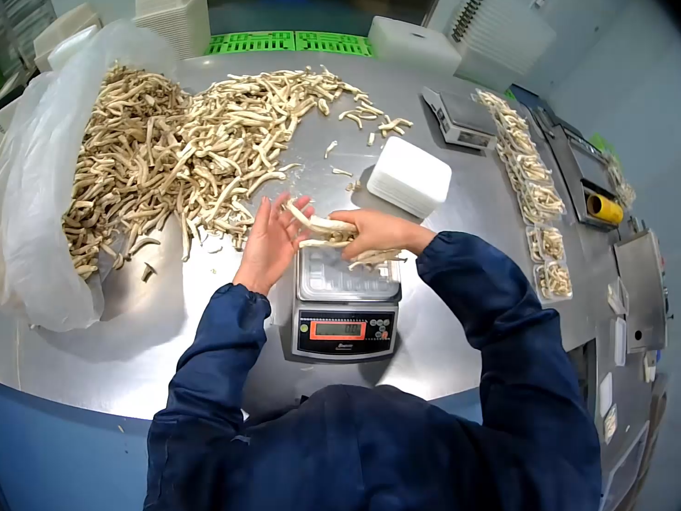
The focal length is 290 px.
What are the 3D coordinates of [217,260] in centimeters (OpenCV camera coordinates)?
(-24.9, 0.8, 53.8)

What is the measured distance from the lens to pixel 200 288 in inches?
20.22

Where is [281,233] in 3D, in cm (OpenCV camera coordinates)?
(-9.0, -3.3, 42.7)

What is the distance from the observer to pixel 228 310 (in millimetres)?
325

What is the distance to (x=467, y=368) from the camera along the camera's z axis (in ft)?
1.801

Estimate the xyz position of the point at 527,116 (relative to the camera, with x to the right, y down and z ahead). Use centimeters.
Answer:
(99.1, -74.3, 112.6)

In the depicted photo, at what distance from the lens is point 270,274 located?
1.268 feet

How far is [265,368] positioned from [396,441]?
1.193 feet

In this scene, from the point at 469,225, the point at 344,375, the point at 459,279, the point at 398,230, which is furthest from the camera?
the point at 469,225

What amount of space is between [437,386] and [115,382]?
69.5 centimetres

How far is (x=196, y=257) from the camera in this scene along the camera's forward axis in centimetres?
53.5

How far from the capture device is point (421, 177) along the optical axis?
58.8cm

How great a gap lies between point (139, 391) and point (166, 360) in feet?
0.333

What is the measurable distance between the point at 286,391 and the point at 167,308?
0.295 m

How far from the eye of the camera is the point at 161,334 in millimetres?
474

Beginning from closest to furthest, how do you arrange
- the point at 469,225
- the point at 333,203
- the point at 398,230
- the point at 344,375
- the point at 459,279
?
the point at 459,279 < the point at 398,230 < the point at 344,375 < the point at 333,203 < the point at 469,225

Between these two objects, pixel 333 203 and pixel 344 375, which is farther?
pixel 333 203

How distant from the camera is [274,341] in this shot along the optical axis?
520 mm

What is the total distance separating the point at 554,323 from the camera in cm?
26.1

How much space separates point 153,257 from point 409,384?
606 mm

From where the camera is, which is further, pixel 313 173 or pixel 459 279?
pixel 313 173

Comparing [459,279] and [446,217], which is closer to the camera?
[459,279]

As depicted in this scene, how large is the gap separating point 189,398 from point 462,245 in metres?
0.396
